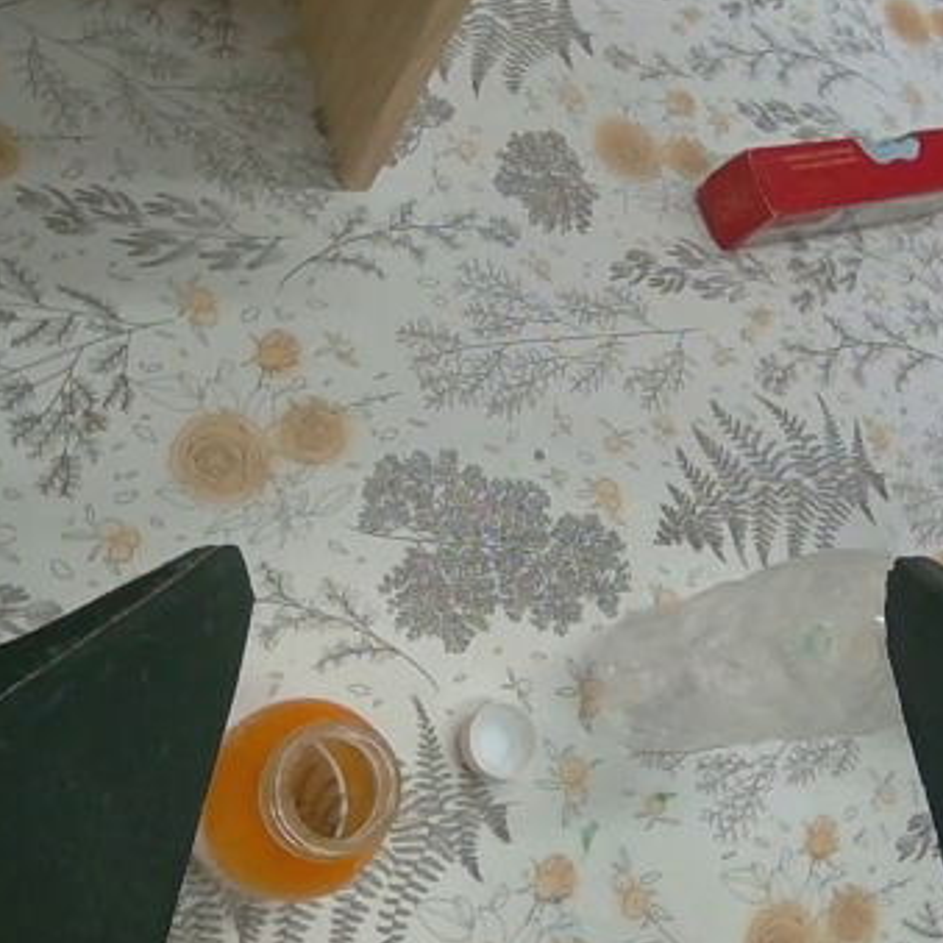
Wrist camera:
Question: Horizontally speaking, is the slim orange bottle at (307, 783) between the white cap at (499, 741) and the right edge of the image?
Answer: no

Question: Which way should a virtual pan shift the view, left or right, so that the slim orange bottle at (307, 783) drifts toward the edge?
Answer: right

